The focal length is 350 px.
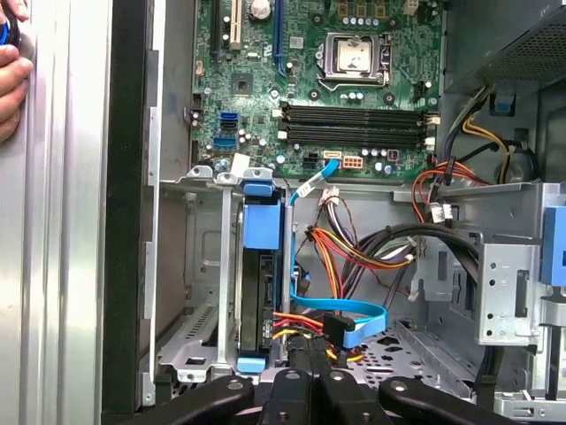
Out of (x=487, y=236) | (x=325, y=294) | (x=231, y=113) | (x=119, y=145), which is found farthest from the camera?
(x=325, y=294)

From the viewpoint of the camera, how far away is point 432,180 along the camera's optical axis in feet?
1.145

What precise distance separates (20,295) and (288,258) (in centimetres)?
32.5

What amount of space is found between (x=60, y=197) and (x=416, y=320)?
401 mm

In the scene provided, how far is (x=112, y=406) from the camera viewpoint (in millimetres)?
197

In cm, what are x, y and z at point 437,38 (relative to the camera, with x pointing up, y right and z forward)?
(18.1, 15.7, 35.2)

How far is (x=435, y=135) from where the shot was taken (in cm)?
34.0

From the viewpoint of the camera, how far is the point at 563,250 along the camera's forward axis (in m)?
0.199

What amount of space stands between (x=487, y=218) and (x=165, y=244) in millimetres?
258

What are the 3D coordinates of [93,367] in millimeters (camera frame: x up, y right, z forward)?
(-163, -205, 375)

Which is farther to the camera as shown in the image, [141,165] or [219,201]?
[219,201]

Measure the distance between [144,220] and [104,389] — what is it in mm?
98

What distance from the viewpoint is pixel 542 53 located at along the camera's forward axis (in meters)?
0.270

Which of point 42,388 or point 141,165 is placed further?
point 42,388

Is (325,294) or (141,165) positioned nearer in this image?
(141,165)

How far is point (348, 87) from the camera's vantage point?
352mm

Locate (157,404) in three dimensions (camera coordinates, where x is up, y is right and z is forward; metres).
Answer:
(-0.109, -0.073, 0.202)

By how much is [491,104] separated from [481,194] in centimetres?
15.0

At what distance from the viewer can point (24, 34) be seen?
0.355 meters

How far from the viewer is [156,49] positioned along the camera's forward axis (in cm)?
19.9

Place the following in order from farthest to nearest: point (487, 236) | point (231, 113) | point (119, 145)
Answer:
1. point (231, 113)
2. point (487, 236)
3. point (119, 145)

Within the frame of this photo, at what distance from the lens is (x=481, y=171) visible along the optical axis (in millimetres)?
365

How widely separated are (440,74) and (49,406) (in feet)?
1.793
